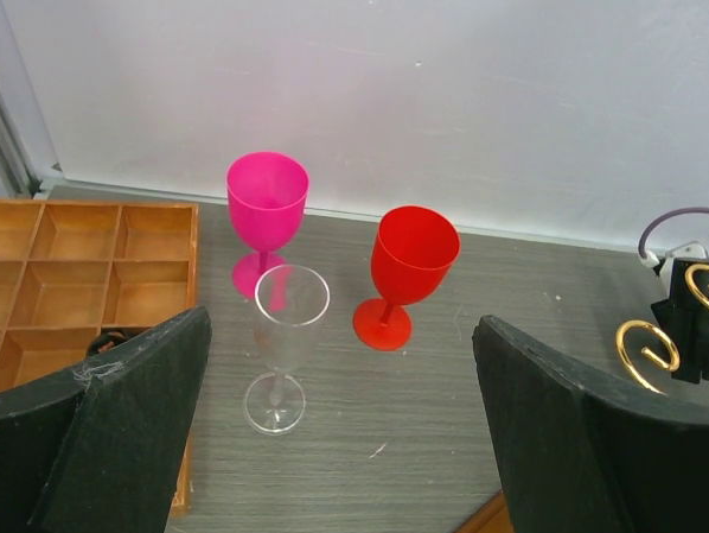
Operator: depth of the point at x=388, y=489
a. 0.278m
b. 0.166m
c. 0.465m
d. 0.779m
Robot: c
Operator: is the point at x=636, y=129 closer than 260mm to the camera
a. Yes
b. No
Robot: b
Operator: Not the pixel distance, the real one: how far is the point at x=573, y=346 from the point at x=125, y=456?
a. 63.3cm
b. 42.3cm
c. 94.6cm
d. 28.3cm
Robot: a
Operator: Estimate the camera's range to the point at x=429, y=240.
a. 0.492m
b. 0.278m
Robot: a
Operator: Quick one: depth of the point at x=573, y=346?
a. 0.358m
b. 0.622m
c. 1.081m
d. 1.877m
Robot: b
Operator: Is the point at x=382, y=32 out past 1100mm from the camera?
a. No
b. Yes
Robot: a
